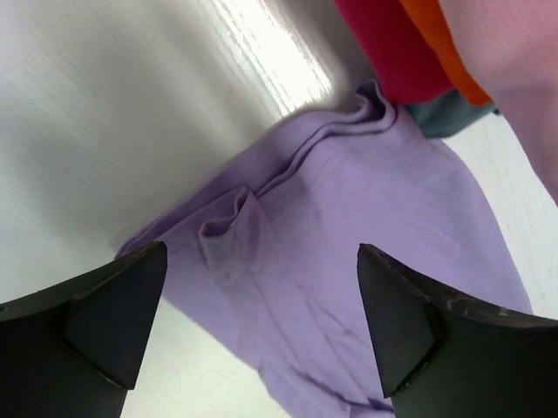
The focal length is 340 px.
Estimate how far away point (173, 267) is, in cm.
20.7
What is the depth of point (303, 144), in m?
0.18
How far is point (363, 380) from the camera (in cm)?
29.5
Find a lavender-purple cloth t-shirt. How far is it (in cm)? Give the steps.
Location: (262, 244)
Endpoints: (229, 349), (468, 171)
Size in pixels = sqrt((468 - 229)^2 + (349 - 171)^2) = 298 px
Physical size: about 20.2 cm
Distance from the camera = focal length * physical size / size in pixels = 340 * 20.2 / 298 = 23.0 cm
